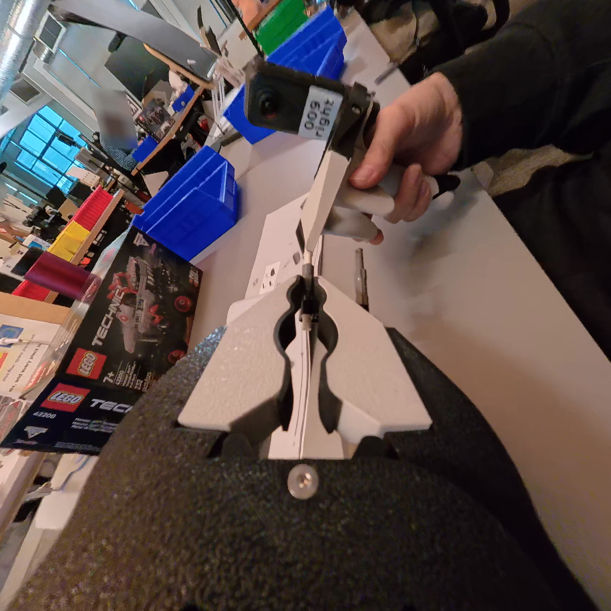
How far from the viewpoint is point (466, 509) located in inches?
1.83

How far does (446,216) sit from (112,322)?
412 mm

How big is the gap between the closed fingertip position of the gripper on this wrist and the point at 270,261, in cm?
25.3

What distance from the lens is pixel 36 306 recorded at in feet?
1.275

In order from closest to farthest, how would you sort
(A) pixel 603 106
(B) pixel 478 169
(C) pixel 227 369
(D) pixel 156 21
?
1. (C) pixel 227 369
2. (A) pixel 603 106
3. (B) pixel 478 169
4. (D) pixel 156 21

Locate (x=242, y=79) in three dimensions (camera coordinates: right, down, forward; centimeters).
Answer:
(-25.8, -93.1, 105.6)

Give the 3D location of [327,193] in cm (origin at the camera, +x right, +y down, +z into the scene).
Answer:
(1.3, -6.8, 15.6)

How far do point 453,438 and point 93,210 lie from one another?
241.6 cm

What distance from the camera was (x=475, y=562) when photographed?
0.041 meters

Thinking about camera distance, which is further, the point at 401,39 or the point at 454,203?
the point at 401,39

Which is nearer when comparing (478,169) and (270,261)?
(270,261)

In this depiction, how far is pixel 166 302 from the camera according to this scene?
0.413 m

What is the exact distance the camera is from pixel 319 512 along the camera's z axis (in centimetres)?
4.6

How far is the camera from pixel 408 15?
822 mm

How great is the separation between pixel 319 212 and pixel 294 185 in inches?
14.01

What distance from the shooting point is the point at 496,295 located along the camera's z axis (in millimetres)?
196

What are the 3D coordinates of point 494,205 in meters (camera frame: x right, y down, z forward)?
(0.171, -0.090, 0.231)

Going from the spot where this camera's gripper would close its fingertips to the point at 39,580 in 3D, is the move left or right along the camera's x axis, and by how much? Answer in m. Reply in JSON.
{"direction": "left", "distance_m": 0.042}

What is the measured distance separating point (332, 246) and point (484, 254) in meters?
0.166

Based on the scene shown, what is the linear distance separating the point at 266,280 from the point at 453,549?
349mm

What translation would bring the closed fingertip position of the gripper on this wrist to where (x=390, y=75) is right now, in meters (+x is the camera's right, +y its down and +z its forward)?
(0.154, -0.402, 0.311)

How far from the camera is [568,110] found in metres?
0.197

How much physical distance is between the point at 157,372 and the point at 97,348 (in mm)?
77

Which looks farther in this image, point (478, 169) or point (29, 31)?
point (29, 31)

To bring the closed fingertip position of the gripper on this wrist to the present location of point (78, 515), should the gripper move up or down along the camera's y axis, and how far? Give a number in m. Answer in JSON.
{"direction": "down", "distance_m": 0.054}

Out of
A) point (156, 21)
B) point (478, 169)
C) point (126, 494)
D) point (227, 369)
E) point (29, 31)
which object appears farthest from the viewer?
point (29, 31)

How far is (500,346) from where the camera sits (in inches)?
7.08
